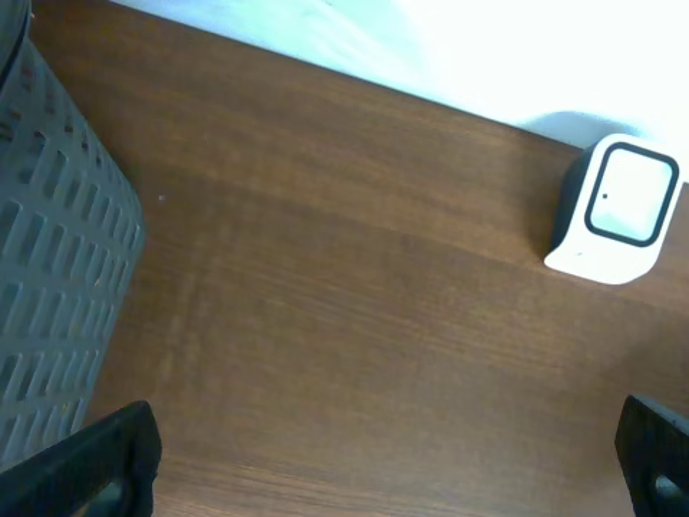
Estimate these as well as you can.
How far must the fingertips go to be at the basket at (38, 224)?
Options: 531 mm | 119 mm | 252 mm
252 mm
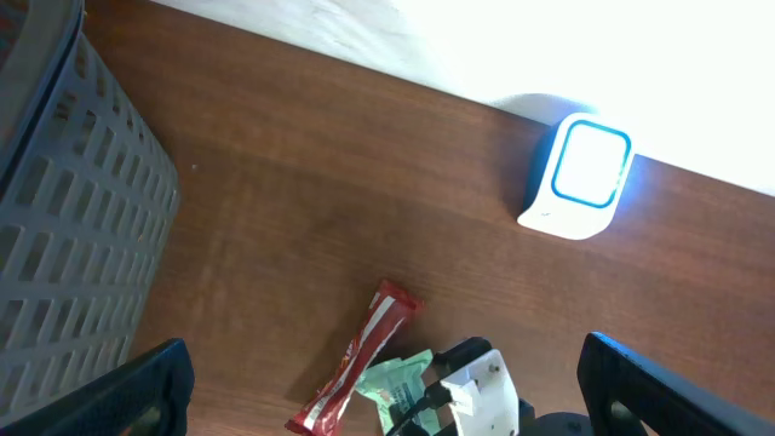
How far must the fingertips go to be at the red packet at (394, 307)?
Options: 352 mm | 768 mm | 162 mm | 74 mm
352 mm
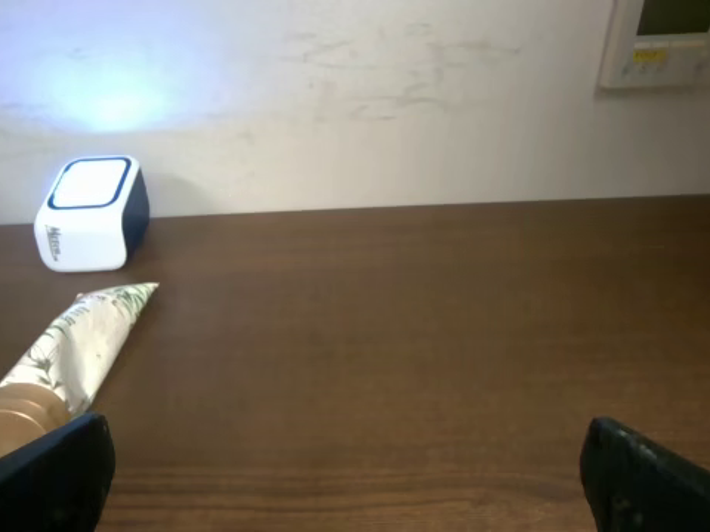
How far must the fingertips go to be at the white Pantene tube?
Options: 279 mm | 463 mm
279 mm
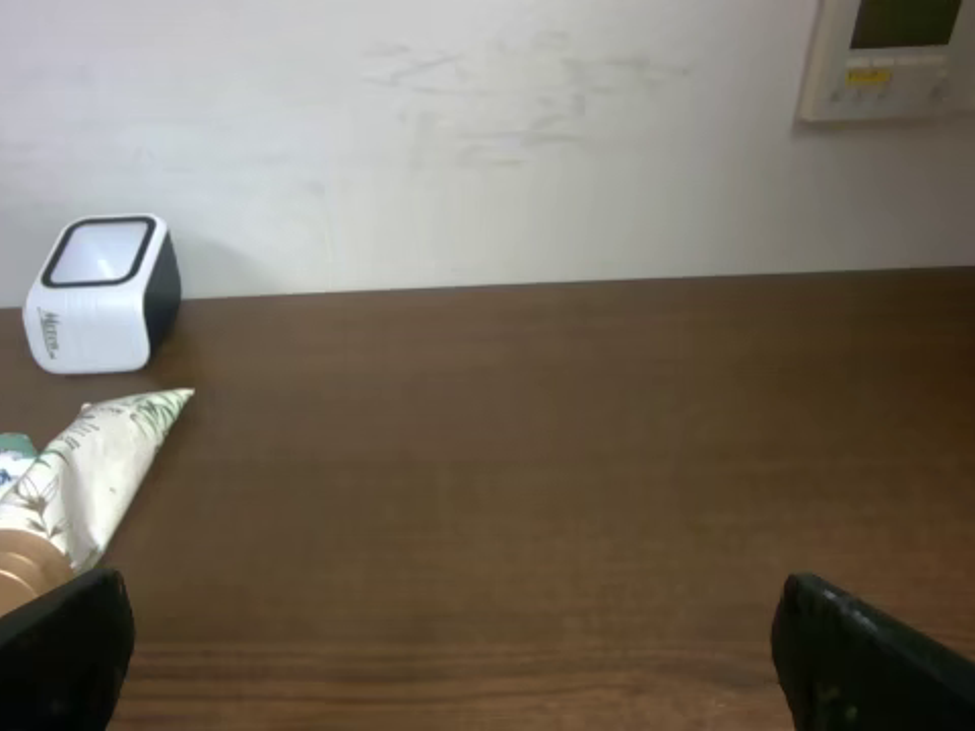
How far must the fingertips go to be at the white Pantene tube?
Options: 282 mm | 465 mm
282 mm
